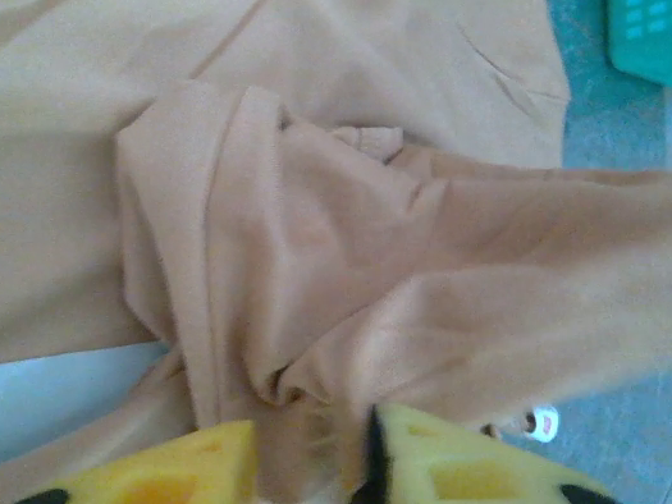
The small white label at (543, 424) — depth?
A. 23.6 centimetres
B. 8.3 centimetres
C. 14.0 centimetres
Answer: A
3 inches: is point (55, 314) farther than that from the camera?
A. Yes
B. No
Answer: A
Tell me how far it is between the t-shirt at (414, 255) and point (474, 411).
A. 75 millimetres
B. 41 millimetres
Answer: B
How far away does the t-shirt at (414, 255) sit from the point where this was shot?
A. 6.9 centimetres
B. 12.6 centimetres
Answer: B
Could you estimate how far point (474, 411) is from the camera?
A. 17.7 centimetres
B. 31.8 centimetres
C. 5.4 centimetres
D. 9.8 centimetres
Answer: D
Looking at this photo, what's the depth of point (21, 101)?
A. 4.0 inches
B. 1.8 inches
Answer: A
